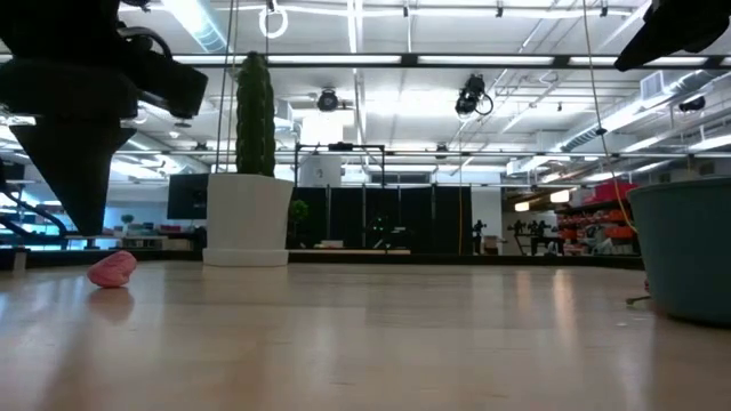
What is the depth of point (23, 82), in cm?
17.3
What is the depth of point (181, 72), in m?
0.271
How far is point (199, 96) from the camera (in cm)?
28.2
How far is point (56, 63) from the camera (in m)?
0.180
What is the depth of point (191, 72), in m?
0.275
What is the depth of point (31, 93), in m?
0.175
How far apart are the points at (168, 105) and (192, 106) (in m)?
0.033
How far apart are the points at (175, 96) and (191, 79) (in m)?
0.018
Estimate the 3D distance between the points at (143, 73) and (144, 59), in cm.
1.0
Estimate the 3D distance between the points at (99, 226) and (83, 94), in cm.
10.1
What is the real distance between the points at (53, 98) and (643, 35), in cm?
39.4
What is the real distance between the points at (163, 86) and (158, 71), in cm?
1.0
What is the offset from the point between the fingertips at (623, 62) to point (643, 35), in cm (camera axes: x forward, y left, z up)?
-2.3, -0.1, 1.2
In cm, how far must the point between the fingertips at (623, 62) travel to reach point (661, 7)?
4.4
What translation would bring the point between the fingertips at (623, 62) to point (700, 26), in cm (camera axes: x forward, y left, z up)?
-4.2, -2.8, 1.0
